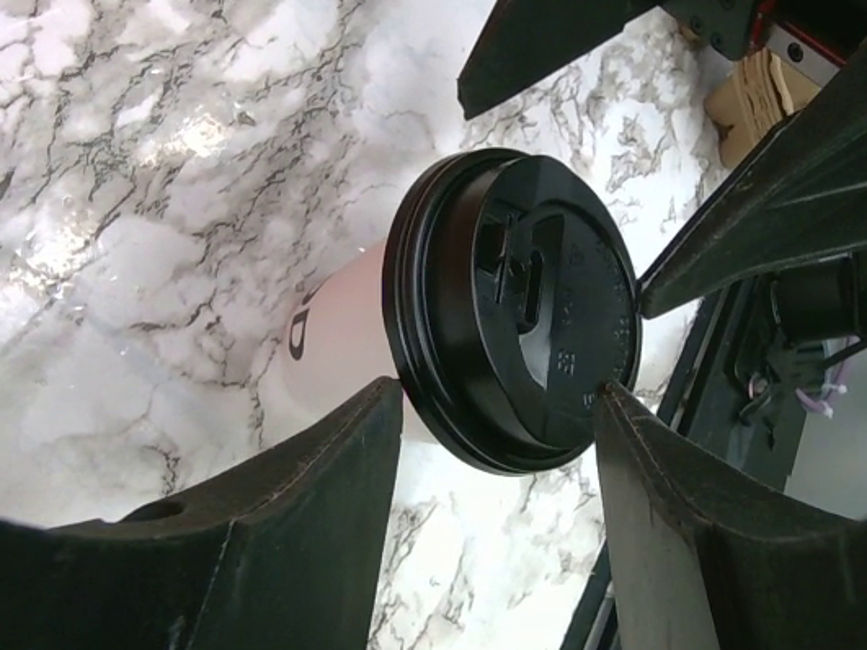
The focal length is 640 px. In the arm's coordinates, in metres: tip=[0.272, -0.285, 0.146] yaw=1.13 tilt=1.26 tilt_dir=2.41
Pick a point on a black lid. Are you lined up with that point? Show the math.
Black lid: at (510, 280)
Where the gripper would land if lowered straight down: (489, 395)
Error right in the image ≈ 0.004 m
Error up in the image ≈ 0.029 m
Image right, in the arm's axes = (cos(yaw), sin(yaw)) = (cos(1.13), sin(1.13)) = (0.427, 0.904)
Image up, in the arm's axes = (-sin(yaw), cos(yaw)) = (-0.904, 0.427)
Move = error right × image right + error up × image up = 0.004 × (0.427, 0.904) + 0.029 × (-0.904, 0.427) = (-0.025, 0.016) m
New position = tip + move = (0.272, -0.285) + (-0.025, 0.016) = (0.247, -0.269) m
Length of the move = √((-0.025)² + 0.016²) = 0.030 m
Lined up (within 0.02 m)? 0.030 ≥ 0.02, so no
